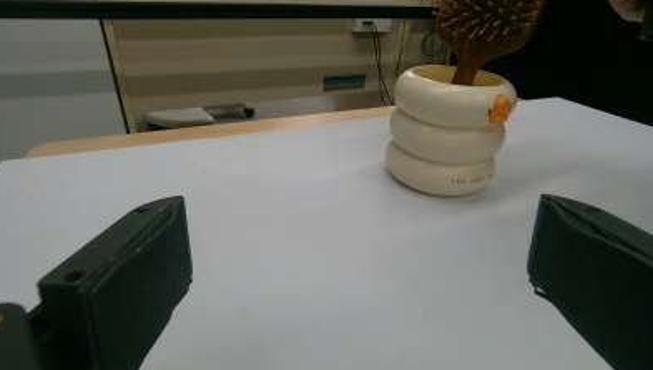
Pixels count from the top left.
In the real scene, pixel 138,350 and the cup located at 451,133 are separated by 27.7 cm, point to point.
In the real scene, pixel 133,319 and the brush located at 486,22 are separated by 32.3 cm, point to point.
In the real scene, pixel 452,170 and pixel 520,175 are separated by 11.4 cm, point to point.
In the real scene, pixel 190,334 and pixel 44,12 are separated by 98.6 cm, point to point.
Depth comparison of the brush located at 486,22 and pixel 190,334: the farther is the brush located at 486,22.
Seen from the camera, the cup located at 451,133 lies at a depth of 29.6 cm.
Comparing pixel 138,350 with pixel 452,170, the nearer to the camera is pixel 138,350.
